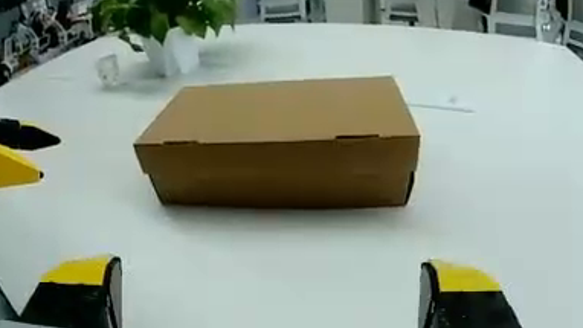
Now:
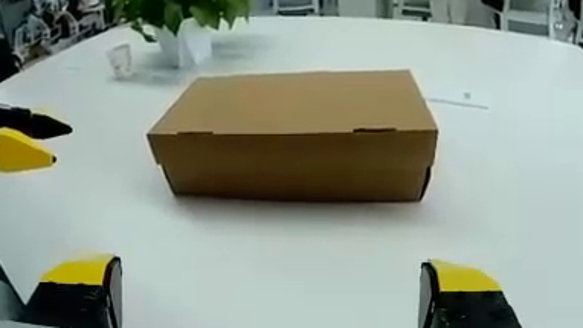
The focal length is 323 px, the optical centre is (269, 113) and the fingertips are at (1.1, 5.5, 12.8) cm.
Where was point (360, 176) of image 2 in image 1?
[345, 182]
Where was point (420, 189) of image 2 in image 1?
[405, 194]
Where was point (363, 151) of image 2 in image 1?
[347, 158]
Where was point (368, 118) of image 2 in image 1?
[351, 124]
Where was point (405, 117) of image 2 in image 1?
[388, 123]
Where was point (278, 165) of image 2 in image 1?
[264, 173]
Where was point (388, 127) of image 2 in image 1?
[370, 133]
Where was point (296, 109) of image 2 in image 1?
[280, 117]
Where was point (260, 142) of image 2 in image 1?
[244, 150]
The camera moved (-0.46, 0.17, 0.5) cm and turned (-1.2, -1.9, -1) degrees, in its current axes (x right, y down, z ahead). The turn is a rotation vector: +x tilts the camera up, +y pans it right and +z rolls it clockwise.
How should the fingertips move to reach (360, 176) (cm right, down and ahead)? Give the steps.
In image 1: (345, 182)
Lens distortion: small
Corrected for the turn = (345, 182) rotated by (1.2, 1.9, 1) degrees = (355, 177)
Parallax in x = 355 − 360 = -5 px, too small to triangulate
Estimated depth ≈ 30.8 cm
Right of the camera ≈ 9.1 cm
Down from the camera ≈ 6.3 cm
Offset = (right, down, depth) − fingertips = (9.1, 6.3, 30.8) − (1.1, 5.5, 12.8) = (8.0, 0.8, 18.0) cm
Would closing now pinch that exact spot? no
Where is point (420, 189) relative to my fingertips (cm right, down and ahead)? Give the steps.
In image 1: (405, 194)
Lens distortion: too large to triangulate
Estimated depth ≈ 30.4 cm
Right of the camera ≈ 15.7 cm
Down from the camera ≈ 8.0 cm
Offset = (right, down, depth) − fingertips = (15.7, 8.0, 30.4) − (1.1, 5.5, 12.8) = (14.6, 2.5, 17.6) cm
Would closing now pinch that exact spot? no
